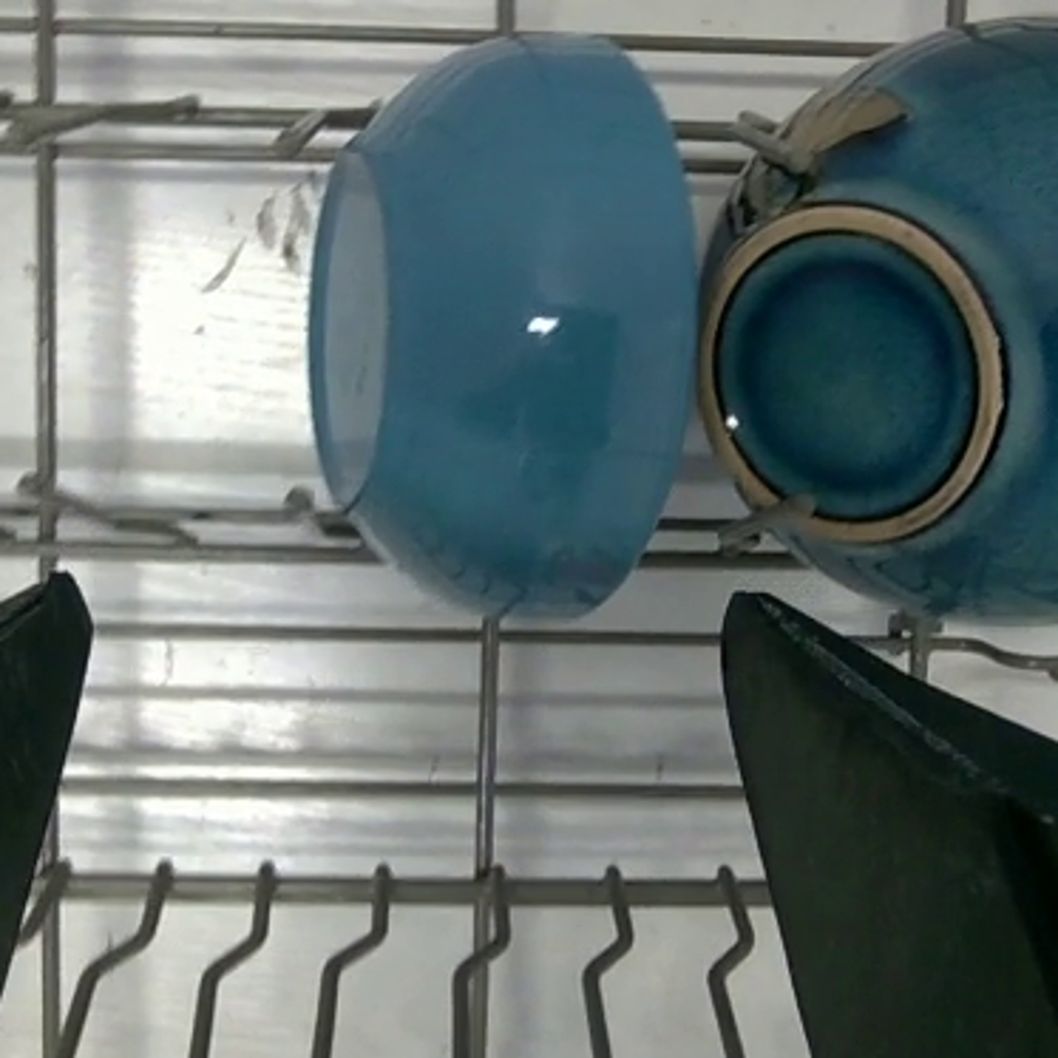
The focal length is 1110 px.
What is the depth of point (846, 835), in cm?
10.4
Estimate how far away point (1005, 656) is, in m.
0.294
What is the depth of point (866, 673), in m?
0.110
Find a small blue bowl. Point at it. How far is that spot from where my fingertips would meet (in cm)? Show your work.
Where the fingertips would meet: pixel (403, 610), depth: about 14.9 cm
Small blue bowl: pixel (503, 256), depth: about 18.0 cm
Ahead = object depth - fingertip depth = 18.0 - 14.9 = 3.1 cm
Right of the fingertips: about 1.5 cm
Down from the fingertips: about -5.4 cm
Straight-line distance = sqrt(ahead^2 + right^2 + down^2) = sqrt(3.1^2 + 1.5^2 + (-5.4)^2) = 6.4 cm
